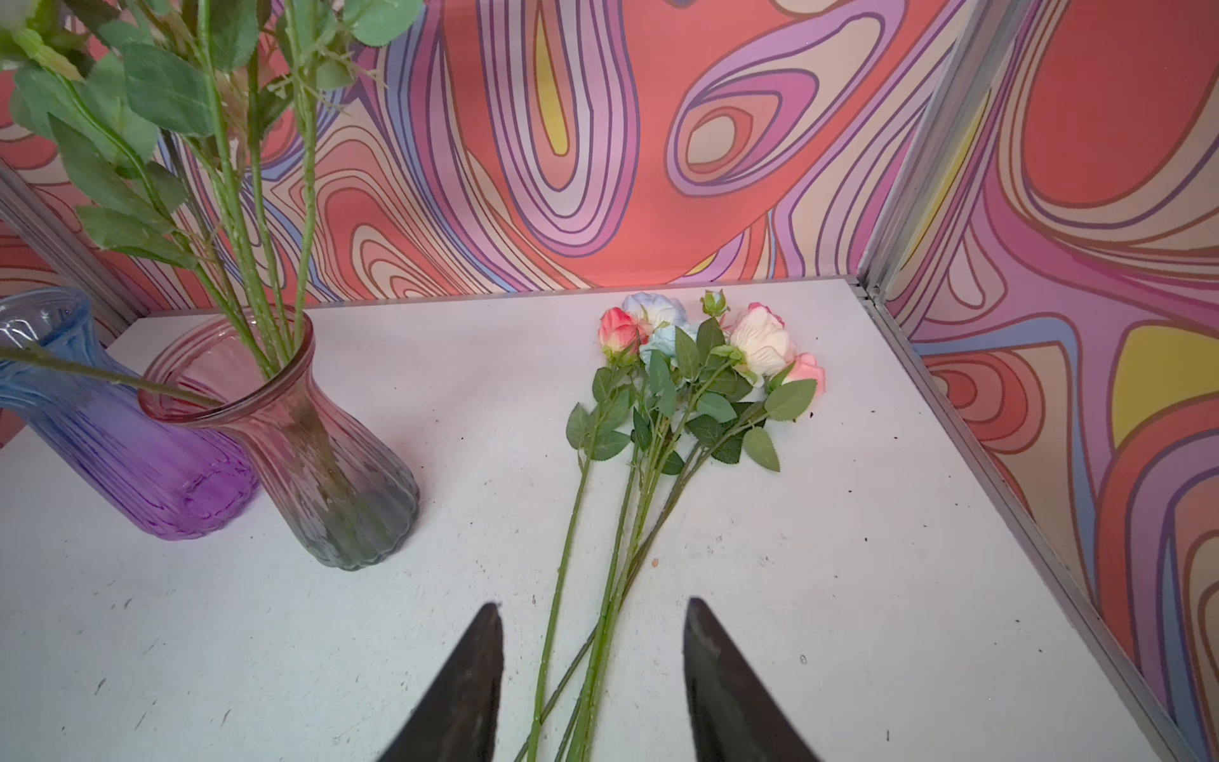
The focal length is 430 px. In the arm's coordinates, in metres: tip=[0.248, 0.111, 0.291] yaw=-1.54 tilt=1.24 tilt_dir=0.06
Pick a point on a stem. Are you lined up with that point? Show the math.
Stem: at (159, 390)
Going straight down, the gripper lands at: (616, 760)
Offset right in the picture: about -0.256 m
Offset up in the picture: about 0.146 m
Picture right, in the arm's axes = (cos(yaw), sin(yaw)) = (cos(-1.54), sin(-1.54)) = (0.031, -1.000)
Picture up, in the arm's axes = (-sin(yaw), cos(yaw)) = (1.000, 0.031)
Move = offset right * picture right + offset up * picture up = -0.256 * (0.031, -1.000) + 0.146 * (1.000, 0.031) = (0.138, 0.261) m
Target = tip + move = (0.248, 0.111) + (0.138, 0.261) = (0.386, 0.372) m
Length of the move = sqrt(0.138^2 + 0.261^2) = 0.295 m
Lined up (within 0.02 m)? 0.295 >= 0.02, so no
